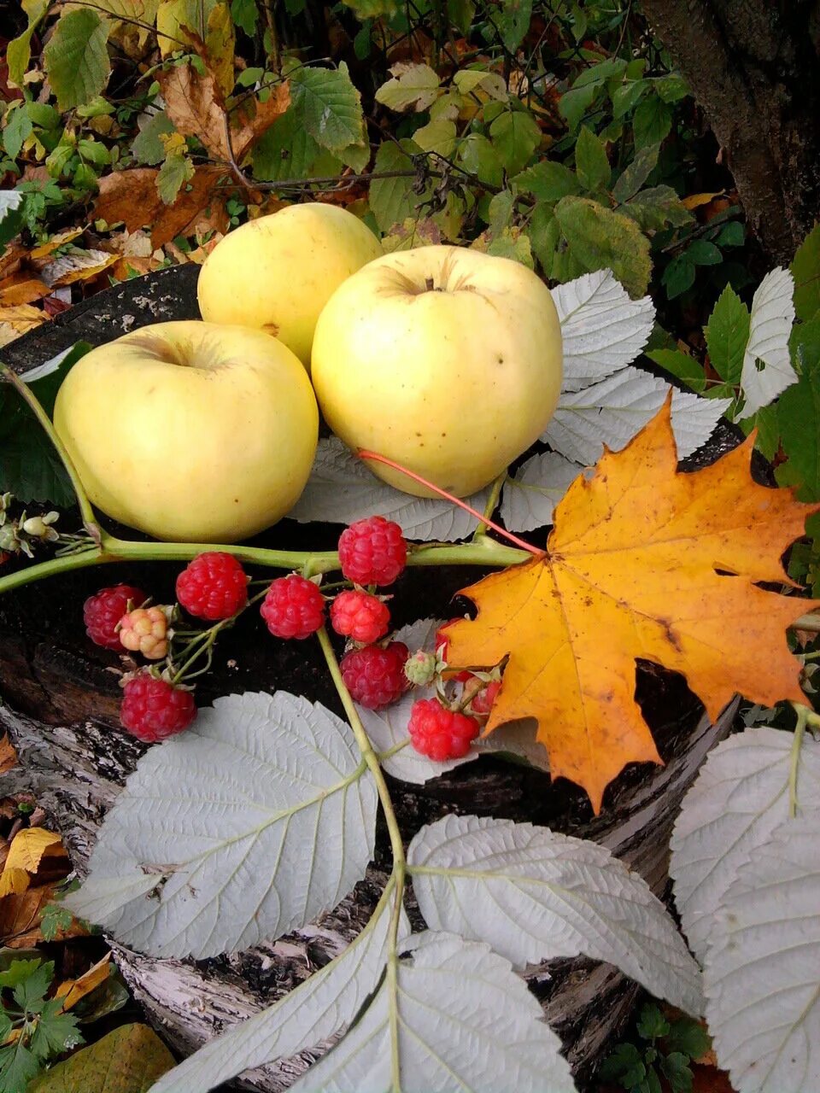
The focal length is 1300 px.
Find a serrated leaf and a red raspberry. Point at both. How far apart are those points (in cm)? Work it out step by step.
Serrated leaf: at (234, 831), depth ≈ 34.2 cm
Red raspberry: at (155, 709), depth ≈ 33.9 cm
Difference across the image ≈ 3.8 cm
Depth difference = 34.2 - 33.9 = 0.3 cm
Straight-line distance = √(difference across the image² + depth difference²) = √(3.8² + 0.3²) = 3.8 cm
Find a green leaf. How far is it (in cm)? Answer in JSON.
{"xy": [606, 242], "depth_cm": 59.0}
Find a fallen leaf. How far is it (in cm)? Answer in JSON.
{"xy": [196, 106], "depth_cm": 54.9}
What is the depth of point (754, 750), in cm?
35.5
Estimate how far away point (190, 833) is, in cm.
34.2
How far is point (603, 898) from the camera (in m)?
0.33
